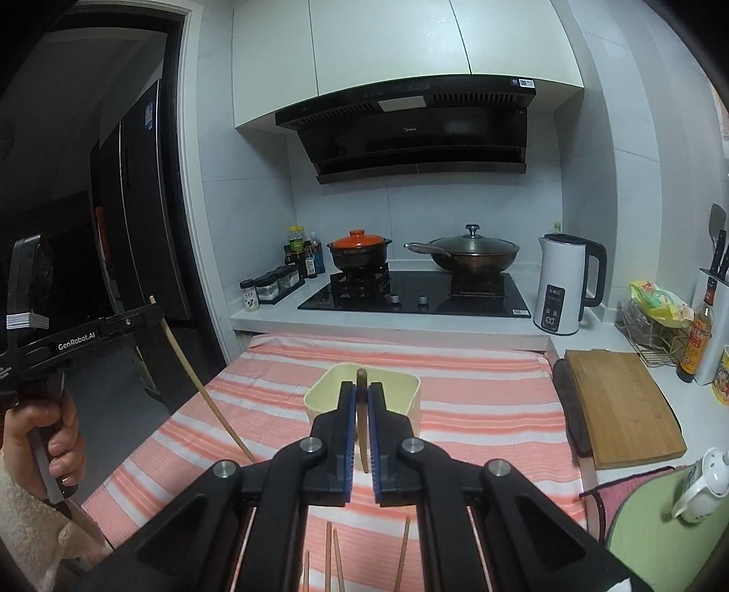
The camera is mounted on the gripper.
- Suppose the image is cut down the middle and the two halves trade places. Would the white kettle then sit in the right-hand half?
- no
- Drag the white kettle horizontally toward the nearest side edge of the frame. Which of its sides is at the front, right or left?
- right
